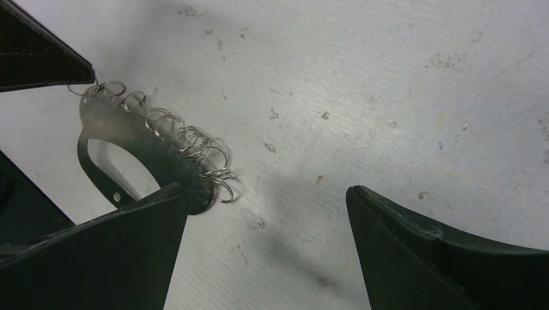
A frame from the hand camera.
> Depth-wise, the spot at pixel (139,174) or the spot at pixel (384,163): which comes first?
The spot at pixel (384,163).
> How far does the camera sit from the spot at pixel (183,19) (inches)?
9.6 inches.
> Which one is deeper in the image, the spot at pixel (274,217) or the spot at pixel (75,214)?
The spot at pixel (75,214).
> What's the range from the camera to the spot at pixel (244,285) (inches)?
7.8 inches.
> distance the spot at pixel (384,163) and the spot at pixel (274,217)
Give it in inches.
3.2 inches.
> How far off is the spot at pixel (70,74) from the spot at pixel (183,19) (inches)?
4.0 inches.
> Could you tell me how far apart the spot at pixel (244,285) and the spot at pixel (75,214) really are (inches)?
7.4 inches.
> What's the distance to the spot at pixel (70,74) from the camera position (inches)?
8.4 inches.
